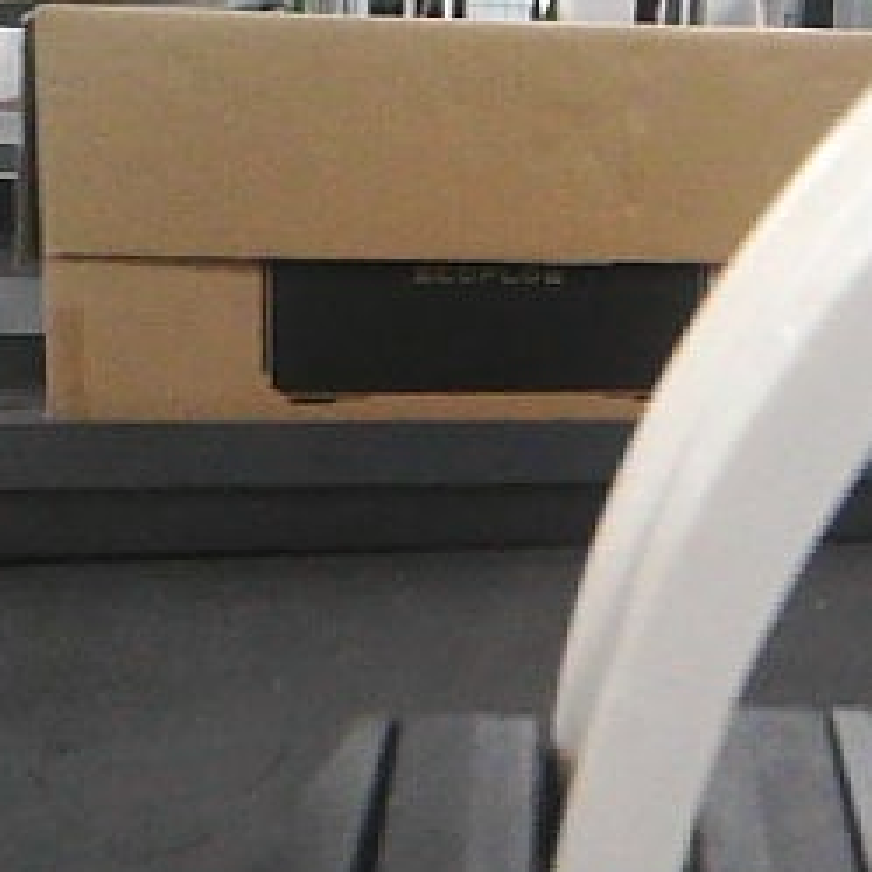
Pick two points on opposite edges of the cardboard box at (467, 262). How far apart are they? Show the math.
Real size ≈ 21.5 cm
Opposite edges: (467, 22), (467, 418)
Size in pixels = 418 - 22 = 396 px
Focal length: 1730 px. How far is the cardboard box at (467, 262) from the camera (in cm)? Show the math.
Depth = focal length · real size / size in pixels = 1730 · 21.5 / 396 = 93.9 cm
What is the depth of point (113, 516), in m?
0.915
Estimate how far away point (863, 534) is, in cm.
98.7
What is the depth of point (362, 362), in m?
0.936
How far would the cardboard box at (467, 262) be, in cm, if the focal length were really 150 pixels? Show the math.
Depth = focal length · real size / size in pixels = 150 · 21.5 / 396 = 8.1 cm
